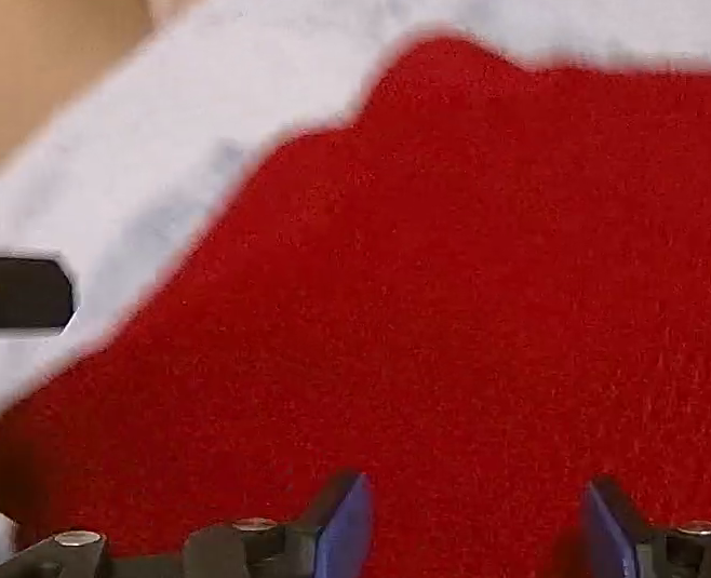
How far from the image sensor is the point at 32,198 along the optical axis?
0.428m

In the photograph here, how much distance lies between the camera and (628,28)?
53.5 centimetres

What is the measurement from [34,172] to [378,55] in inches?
8.98

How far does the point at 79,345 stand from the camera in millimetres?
337

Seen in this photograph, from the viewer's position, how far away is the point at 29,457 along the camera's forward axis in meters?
0.194

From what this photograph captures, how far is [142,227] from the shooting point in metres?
0.395

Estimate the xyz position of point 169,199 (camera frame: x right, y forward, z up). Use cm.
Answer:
(-9.7, 40.9, 4.6)

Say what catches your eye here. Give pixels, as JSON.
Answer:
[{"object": "garment", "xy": [538, 311]}]

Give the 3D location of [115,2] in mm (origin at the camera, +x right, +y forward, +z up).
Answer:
(-360, 1094, 411)

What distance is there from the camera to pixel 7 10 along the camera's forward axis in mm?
918

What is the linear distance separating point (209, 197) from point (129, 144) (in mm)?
86

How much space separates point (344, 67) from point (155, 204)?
16.2 cm

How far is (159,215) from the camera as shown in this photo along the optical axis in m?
0.400

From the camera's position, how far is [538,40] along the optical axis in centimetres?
52.2
